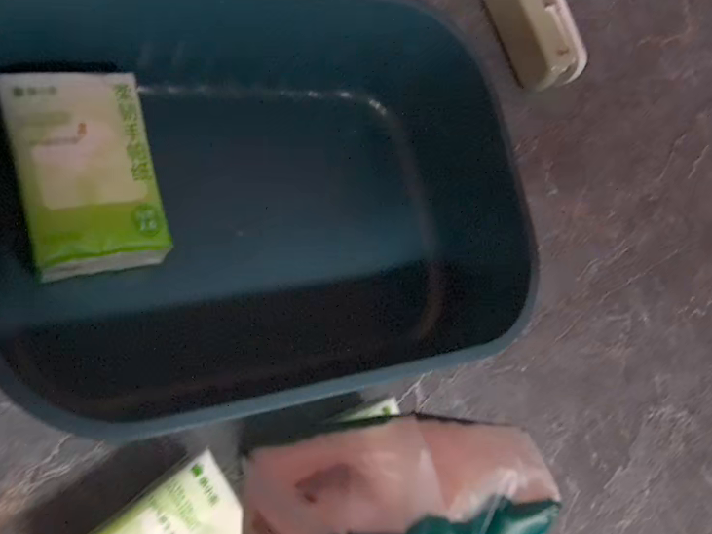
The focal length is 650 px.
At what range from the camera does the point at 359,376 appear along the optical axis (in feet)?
0.82

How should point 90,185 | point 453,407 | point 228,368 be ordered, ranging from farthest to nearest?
point 453,407 → point 228,368 → point 90,185

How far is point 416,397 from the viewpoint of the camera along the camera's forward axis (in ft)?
1.12

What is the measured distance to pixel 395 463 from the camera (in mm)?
90

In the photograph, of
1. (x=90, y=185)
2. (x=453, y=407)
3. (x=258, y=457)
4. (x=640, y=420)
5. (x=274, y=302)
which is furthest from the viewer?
(x=640, y=420)

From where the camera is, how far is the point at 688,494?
428mm

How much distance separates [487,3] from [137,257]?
298mm

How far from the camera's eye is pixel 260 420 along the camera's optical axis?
0.29 metres

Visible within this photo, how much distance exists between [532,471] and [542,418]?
295mm

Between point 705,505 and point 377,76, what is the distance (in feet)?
1.09

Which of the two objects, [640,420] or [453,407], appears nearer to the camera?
[453,407]

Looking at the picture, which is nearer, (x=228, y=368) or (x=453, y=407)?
(x=228, y=368)

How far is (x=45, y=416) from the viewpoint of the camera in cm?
19.2

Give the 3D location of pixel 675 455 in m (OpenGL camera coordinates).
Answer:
(0.204, -0.115, -0.431)

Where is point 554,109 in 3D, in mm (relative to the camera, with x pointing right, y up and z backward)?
(132, 98, -460)

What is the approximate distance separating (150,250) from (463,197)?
0.17 m

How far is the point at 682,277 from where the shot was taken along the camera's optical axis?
484 mm

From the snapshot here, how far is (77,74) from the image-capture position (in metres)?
0.26

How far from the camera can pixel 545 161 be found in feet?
1.45

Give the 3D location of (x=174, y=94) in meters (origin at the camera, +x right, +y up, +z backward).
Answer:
(-0.087, 0.076, -0.312)

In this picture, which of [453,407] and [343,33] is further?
[453,407]

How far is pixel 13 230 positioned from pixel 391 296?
181 mm
